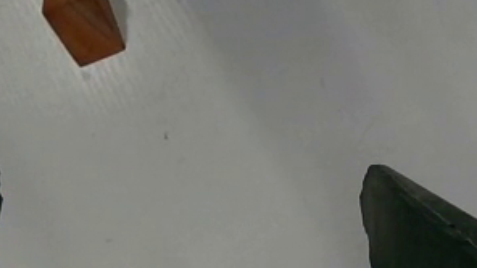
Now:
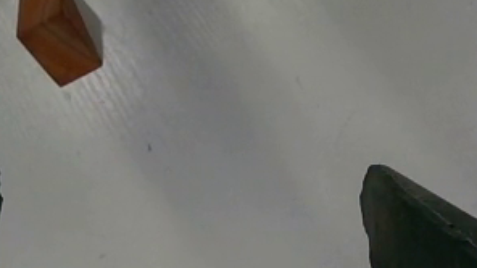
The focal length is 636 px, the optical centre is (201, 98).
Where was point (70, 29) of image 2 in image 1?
[96, 10]
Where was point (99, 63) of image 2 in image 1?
[122, 47]
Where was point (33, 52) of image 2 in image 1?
[56, 29]
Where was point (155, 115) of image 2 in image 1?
[175, 104]
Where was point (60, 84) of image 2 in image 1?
[80, 64]
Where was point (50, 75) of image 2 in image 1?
[71, 54]
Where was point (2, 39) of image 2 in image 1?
[25, 13]
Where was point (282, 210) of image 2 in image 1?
[295, 210]
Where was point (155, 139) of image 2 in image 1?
[172, 128]
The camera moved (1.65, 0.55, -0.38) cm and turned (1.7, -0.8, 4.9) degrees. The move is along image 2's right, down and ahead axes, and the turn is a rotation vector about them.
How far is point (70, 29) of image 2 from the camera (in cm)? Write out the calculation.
Same point in image 1: (96, 10)
Lens distortion: small
Corrected for the turn = (96, 10) rotated by (-1.7, 0.8, -4.9) degrees = (99, 38)
Disparity in x = 99 - 70 = 29 px
Pixels from centre = 99 - 201 = -102 px
Depth = (focal length × move right - pixels from centre × move ahead) / disparity = (636 × 1.65 - (-102) × (-0.38)) / 29 = (1049.4 - 38.76) / 29 = 1010.64 / 29 = 34.8 cm
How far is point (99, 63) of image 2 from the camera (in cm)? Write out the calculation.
Same point in image 1: (122, 47)
Lens distortion: small
Corrected for the turn = (122, 47) rotated by (-1.7, 0.8, -4.9) degrees = (128, 73)
Disparity in x = 128 - 99 = 29 px
Pixels from centre = 128 - 201 = -73 px
Depth = (focal length × move right - pixels from centre × move ahead) / disparity = (636 × 1.65 - (-73) × (-0.38)) / 29 = (1049.4 - 27.74) / 29 = 1021.66 / 29 = 35.2 cm
